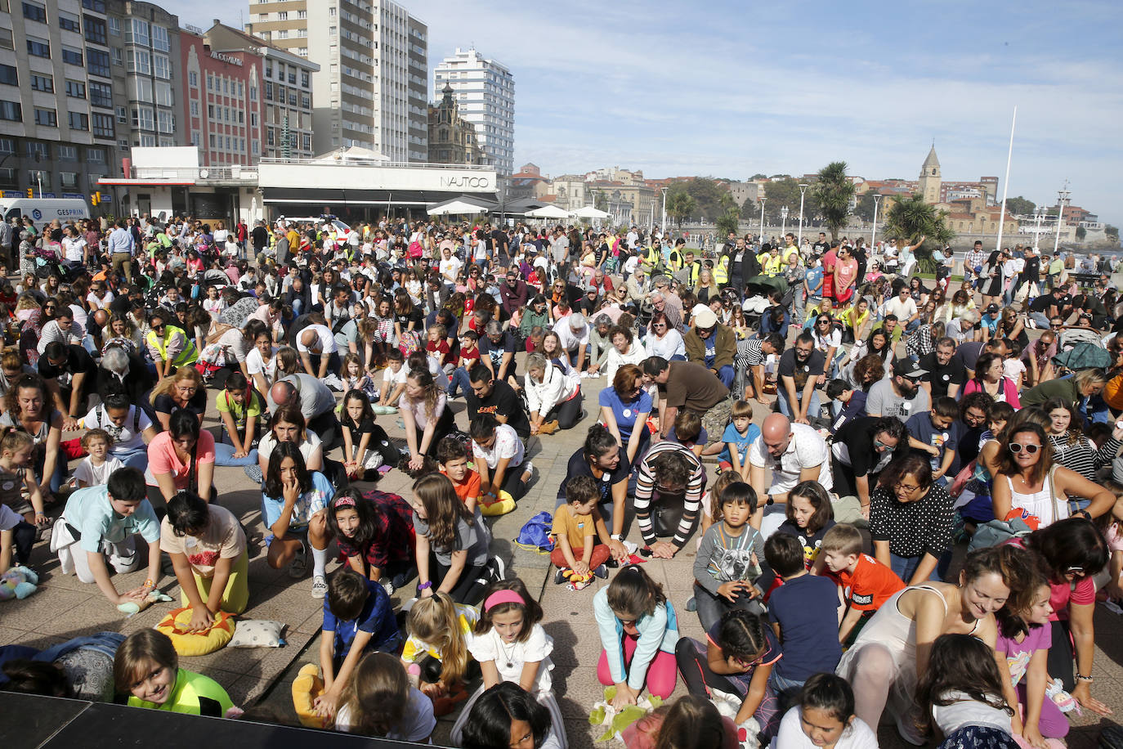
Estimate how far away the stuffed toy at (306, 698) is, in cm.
367.4
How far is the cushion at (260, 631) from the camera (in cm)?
435.9
